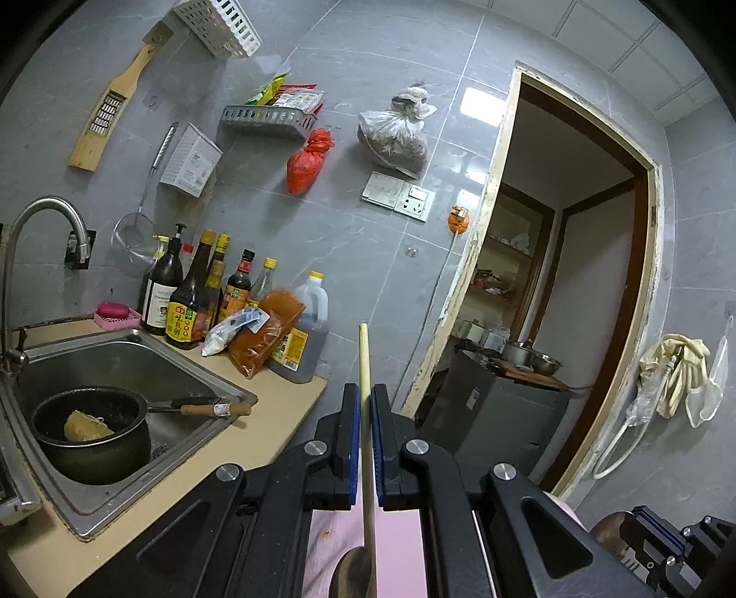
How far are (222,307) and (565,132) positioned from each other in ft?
6.85

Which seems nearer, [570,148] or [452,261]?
[452,261]

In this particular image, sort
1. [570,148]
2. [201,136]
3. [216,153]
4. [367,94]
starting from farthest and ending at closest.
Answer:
1. [570,148]
2. [367,94]
3. [216,153]
4. [201,136]

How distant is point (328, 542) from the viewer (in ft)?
0.82

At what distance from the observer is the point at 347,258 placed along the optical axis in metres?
0.69

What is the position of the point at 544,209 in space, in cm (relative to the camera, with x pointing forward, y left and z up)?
(171.8, -137.8, 84.5)

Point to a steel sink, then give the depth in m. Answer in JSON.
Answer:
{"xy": [138, 364], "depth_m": 0.451}

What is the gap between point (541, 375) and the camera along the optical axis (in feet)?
3.75

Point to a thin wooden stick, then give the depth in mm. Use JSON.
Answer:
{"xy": [365, 354], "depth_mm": 136}

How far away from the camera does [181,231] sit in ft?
1.76

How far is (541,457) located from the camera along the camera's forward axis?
108.3 cm

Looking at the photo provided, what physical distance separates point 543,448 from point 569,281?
40.16 inches

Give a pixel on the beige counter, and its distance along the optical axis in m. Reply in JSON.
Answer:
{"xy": [276, 405], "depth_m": 0.498}

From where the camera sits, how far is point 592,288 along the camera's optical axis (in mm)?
1152

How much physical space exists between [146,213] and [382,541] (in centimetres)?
78.7

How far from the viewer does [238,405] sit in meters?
0.38

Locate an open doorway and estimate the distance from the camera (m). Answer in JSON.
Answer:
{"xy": [575, 299], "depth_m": 1.300}

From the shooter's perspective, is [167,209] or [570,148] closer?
[167,209]

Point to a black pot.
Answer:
(92, 433)

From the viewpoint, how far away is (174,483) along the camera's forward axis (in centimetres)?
22.3

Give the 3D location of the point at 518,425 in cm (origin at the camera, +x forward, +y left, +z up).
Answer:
(105.4, -68.3, -46.4)

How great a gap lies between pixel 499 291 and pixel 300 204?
1697mm
